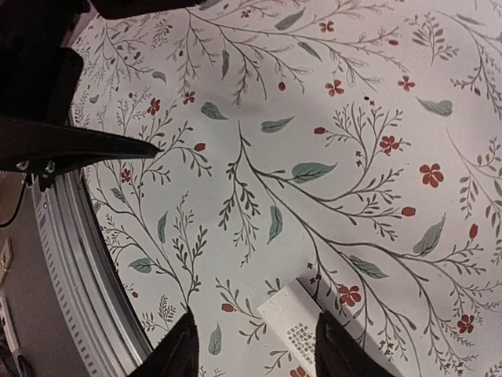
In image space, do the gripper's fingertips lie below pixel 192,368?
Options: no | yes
no
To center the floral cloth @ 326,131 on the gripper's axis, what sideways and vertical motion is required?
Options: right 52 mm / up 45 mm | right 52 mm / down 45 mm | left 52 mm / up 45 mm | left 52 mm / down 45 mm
right 52 mm / up 45 mm
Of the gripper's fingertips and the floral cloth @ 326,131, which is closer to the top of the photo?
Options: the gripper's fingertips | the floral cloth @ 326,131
the floral cloth @ 326,131
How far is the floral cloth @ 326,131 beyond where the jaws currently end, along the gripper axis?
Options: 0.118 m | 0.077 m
0.118 m
